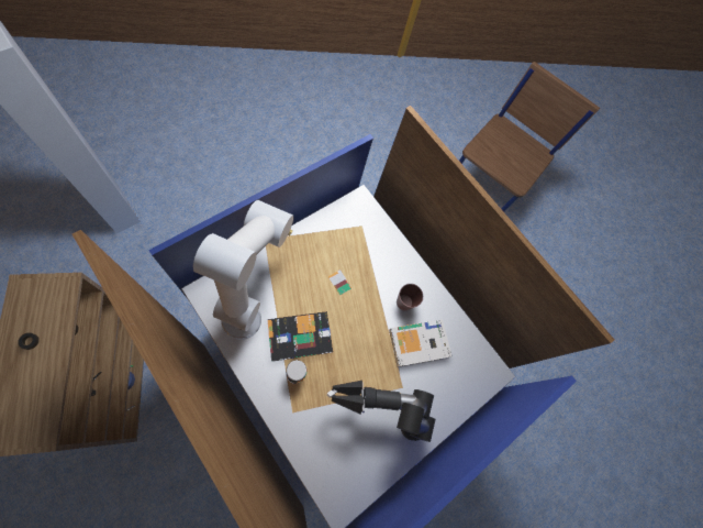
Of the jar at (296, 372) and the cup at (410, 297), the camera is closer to the jar.
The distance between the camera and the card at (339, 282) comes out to 1.57 metres.
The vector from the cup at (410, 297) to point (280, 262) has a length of 0.51 metres.
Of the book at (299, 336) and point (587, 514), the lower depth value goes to the book at (299, 336).
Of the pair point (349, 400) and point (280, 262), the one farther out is point (280, 262).
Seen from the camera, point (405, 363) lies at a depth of 1.46 metres.
